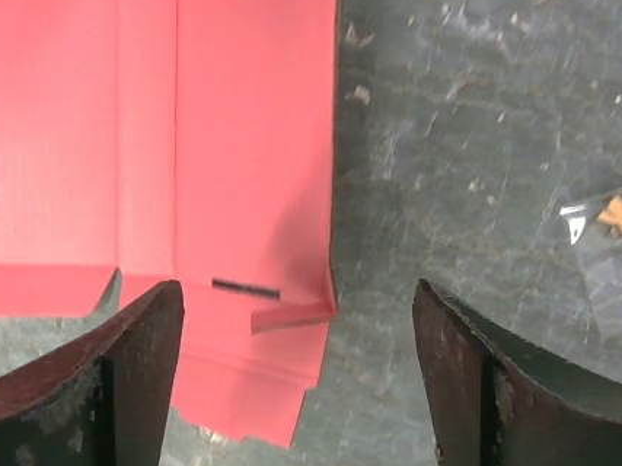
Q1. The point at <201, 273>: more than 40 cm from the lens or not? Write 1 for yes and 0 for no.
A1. 0

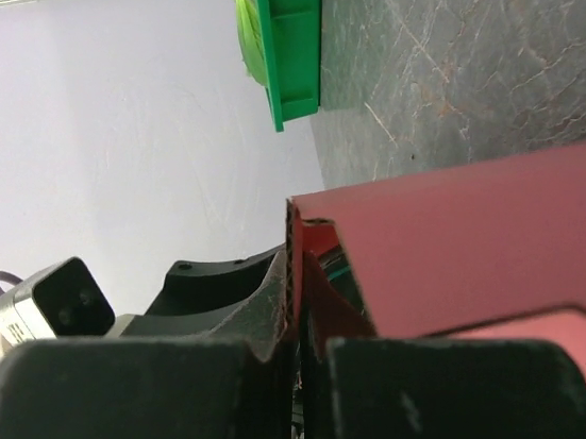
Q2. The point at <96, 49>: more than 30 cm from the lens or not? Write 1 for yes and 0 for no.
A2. 1

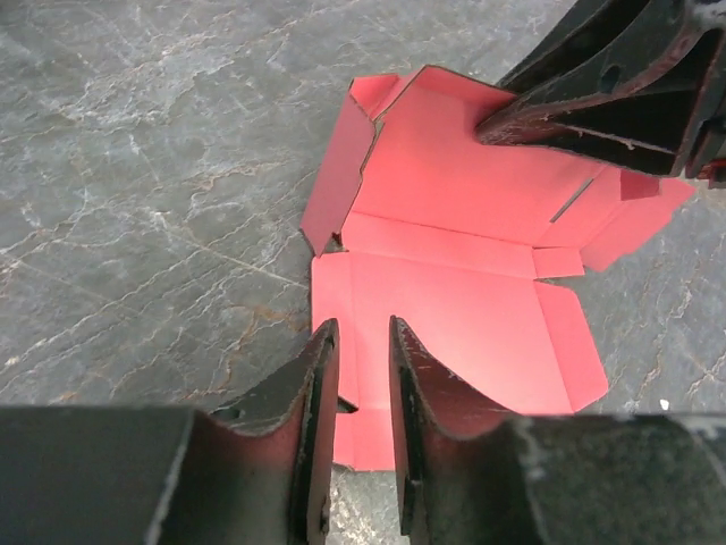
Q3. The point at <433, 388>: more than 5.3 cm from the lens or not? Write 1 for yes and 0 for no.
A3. 1

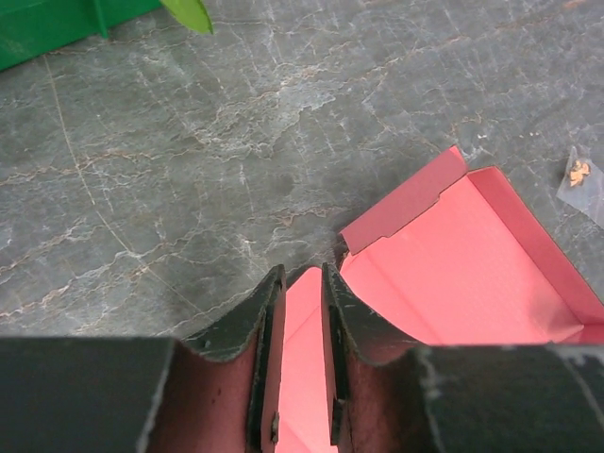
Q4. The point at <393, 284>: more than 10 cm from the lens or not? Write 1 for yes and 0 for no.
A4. 1

